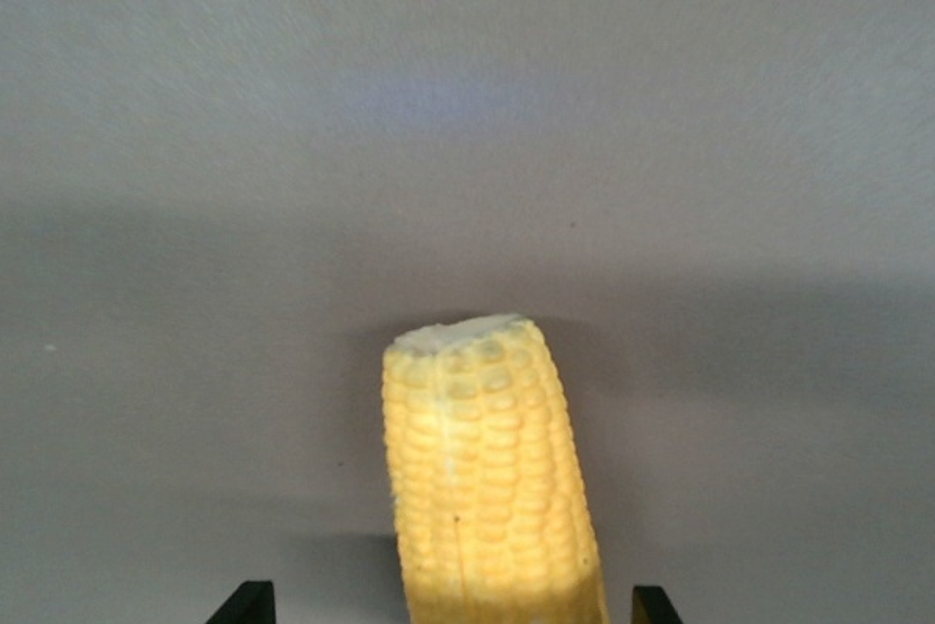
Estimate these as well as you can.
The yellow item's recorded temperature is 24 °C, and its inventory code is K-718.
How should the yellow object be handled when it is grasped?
Close the jaws gently across its narrower sides, using only enough force to keep it from slipping.
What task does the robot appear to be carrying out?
Apparently picking up the corn cob
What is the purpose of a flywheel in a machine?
A flywheel stores rotational energy and helps to keep the machine's speed steady.
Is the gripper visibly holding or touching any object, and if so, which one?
No visible contact with anything
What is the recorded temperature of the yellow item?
24 °C
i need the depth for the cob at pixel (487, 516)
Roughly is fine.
5 inches
